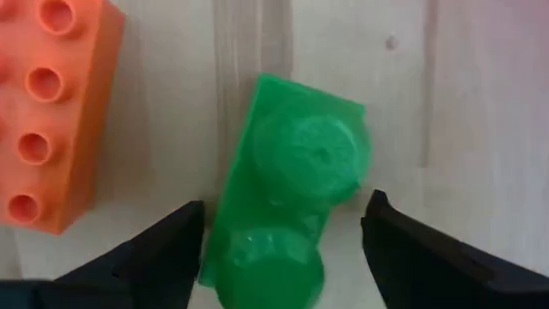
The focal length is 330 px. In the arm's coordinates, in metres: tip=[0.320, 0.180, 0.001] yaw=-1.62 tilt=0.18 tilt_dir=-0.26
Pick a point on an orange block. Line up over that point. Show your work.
Orange block: at (20, 116)
Going straight down, the gripper lands at: (279, 212)
Error right in the picture ≈ -0.070 m
Error up in the picture ≈ 0.034 m
Picture right, in the arm's axes = (cos(yaw), sin(yaw)) = (cos(-1.62), sin(-1.62)) = (-0.049, -0.999)
Picture up, in the arm's axes = (-sin(yaw), cos(yaw)) = (0.999, -0.049)
Move = error right × picture right + error up × picture up = -0.070 × (-0.049, -0.999) + 0.034 × (0.999, -0.049) = (0.037, 0.068) m
New position = tip + move = (0.320, 0.180) + (0.037, 0.068) = (0.357, 0.248) m
Length of the move = √(0.037² + 0.068²) = 0.077 m
Lined up before the move (within 0.02 m)? 0.077 ≥ 0.02, so no
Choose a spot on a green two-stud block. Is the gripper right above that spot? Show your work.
Green two-stud block: at (292, 176)
Going straight down, the gripper lands at: (279, 212)
Error right in the picture ≈ -0.002 m
Error up in the picture ≈ 0.021 m
Picture right, in the arm's axes = (cos(yaw), sin(yaw)) = (cos(-1.62), sin(-1.62)) = (-0.049, -0.999)
Picture up, in the arm's axes = (-sin(yaw), cos(yaw)) = (0.999, -0.049)
Move = error right × picture right + error up × picture up = -0.002 × (-0.049, -0.999) + 0.021 × (0.999, -0.049) = (0.021, 0.001) m
New position = tip + move = (0.320, 0.180) + (0.021, 0.001) = (0.341, 0.181) m
Length of the move = √(0.021² + 0.001²) = 0.021 m
Lined up (within 0.02 m)? 0.021 ≥ 0.02, so no
